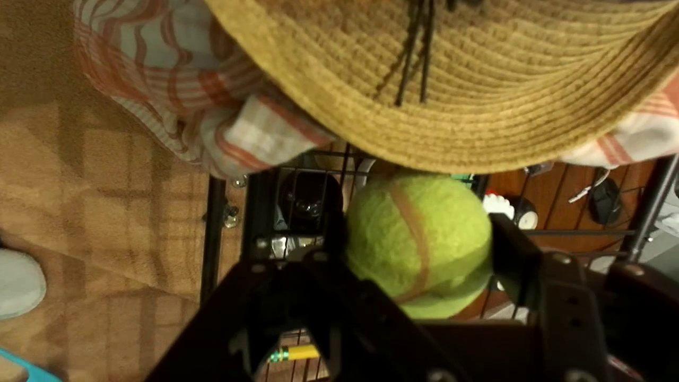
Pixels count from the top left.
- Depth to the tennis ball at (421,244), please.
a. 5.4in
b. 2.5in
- a
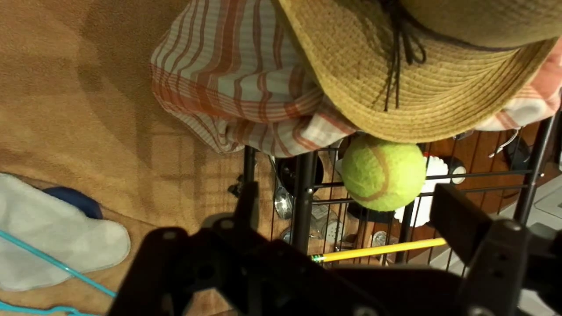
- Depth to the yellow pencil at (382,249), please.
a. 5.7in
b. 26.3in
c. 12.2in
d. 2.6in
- c
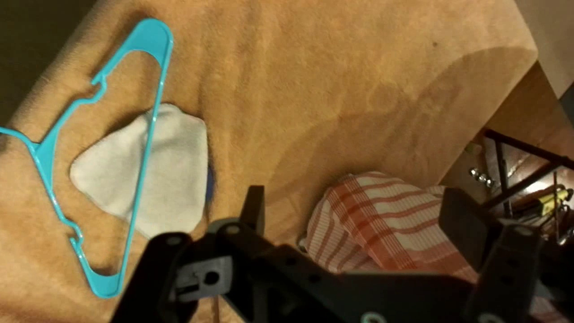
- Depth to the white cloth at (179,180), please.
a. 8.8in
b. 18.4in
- b
